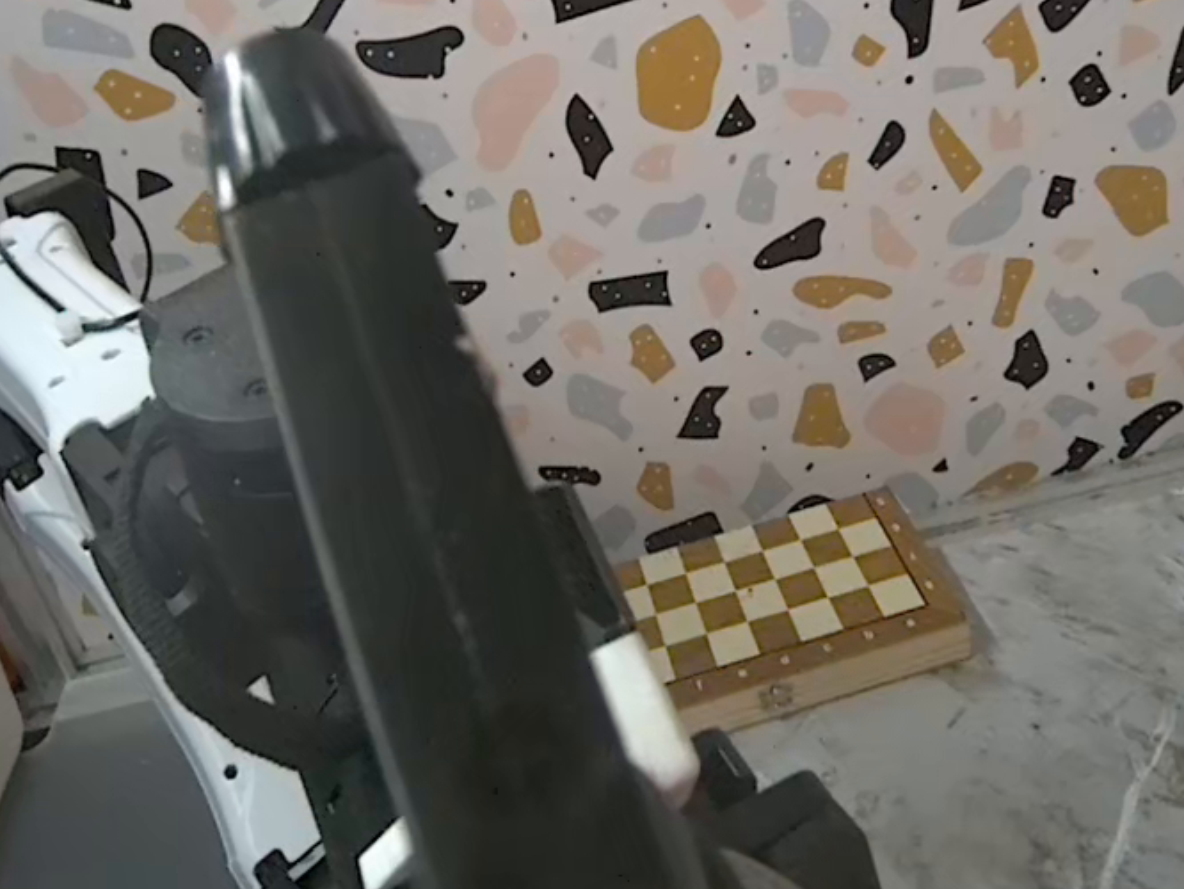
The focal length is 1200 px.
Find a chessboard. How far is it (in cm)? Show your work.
Pixel: (797, 612)
Edge pixels: (770, 522), (824, 698)
Size in the image = √((824 − 770)² + (698 − 522)²) = 184 px
Actual size ≈ 11.5 cm
Depth = focal length × actual size / size in the image = 1200 × 11.5 / 184 = 75.0 cm
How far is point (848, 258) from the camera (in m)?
0.789
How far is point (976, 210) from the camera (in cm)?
78.7
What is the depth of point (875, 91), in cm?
74.1
